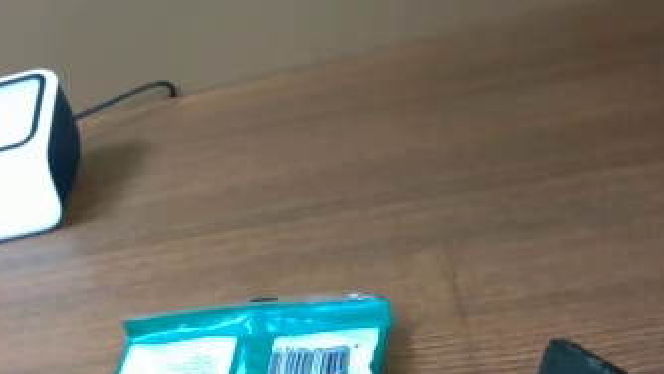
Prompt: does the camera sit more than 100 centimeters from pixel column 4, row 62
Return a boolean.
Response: False

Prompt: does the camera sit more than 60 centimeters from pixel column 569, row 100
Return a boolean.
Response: False

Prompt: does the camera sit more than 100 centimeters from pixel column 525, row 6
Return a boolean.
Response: False

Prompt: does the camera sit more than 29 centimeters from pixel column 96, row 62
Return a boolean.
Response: True

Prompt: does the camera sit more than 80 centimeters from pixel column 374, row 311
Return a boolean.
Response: False

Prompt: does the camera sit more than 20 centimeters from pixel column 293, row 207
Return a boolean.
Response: True

